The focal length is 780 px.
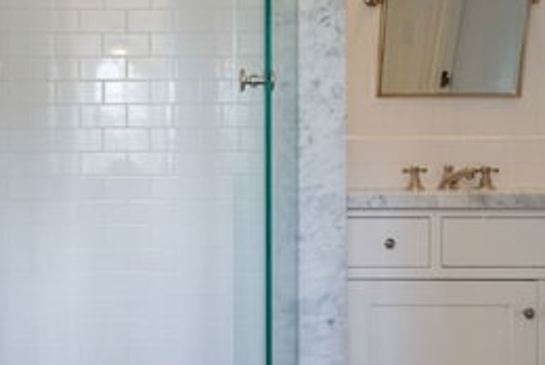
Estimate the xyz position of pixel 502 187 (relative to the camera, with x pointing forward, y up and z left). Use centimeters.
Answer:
(283, -1, -75)

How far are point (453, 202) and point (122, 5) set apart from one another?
4.00 ft

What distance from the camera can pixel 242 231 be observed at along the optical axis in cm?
179

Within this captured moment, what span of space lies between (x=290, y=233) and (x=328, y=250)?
16 cm

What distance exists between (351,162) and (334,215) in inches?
28.4

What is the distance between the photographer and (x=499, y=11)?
279 cm

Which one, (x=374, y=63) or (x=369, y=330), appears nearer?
(x=369, y=330)

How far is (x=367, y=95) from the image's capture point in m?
2.76

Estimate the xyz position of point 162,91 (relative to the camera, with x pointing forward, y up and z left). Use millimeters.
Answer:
(2607, 308, 372)

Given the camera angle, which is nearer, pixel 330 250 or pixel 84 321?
pixel 330 250

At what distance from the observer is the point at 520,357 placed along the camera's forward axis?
7.41 feet

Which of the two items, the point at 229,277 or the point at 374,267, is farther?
the point at 229,277

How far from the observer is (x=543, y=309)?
89.0 inches

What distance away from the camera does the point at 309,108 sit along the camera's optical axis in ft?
6.68

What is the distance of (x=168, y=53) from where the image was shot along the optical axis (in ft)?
8.52

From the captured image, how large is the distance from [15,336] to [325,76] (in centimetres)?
138

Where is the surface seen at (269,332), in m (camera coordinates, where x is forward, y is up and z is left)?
(1.54, -0.28, 0.01)

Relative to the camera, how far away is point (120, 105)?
2588 millimetres

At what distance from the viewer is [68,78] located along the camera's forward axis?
2552mm

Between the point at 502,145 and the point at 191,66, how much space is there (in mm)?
1096

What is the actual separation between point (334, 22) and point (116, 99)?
35.1 inches
